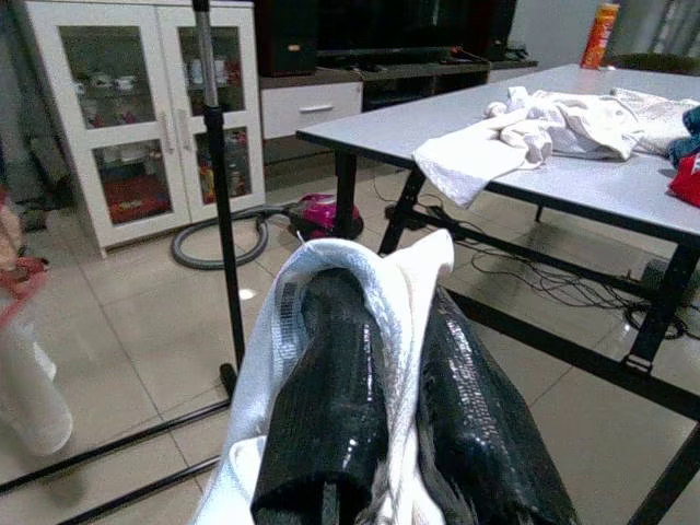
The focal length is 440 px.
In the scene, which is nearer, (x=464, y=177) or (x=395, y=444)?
(x=395, y=444)

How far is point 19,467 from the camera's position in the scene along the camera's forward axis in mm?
964

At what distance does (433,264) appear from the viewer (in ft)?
0.270

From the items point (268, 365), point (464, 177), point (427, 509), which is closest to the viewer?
point (427, 509)

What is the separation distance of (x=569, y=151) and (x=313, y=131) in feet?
1.360

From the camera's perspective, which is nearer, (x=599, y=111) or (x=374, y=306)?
(x=374, y=306)

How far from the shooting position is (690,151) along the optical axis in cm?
57.9

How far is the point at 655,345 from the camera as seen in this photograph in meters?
0.628

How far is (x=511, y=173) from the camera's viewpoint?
23.75 inches

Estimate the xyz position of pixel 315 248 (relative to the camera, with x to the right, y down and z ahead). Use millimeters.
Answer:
(-7, -2, 87)

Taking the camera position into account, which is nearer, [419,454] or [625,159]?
[419,454]

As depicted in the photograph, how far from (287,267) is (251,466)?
0.127 feet

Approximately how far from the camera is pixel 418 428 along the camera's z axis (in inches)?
2.56

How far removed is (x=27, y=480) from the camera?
0.921 metres

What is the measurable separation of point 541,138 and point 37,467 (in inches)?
46.71

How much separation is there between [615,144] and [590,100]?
9.3 cm

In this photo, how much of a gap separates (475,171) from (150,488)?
0.880m

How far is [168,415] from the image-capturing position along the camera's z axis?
3.567 feet

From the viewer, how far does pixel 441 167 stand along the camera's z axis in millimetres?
616

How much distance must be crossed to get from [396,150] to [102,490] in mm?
896

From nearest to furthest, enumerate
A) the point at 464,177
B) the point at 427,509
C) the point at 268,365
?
the point at 427,509 → the point at 268,365 → the point at 464,177

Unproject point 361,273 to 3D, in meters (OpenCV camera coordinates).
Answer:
(0.002, 0.002, 0.077)

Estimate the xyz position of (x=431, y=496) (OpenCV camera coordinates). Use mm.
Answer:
(11, 33, 61)
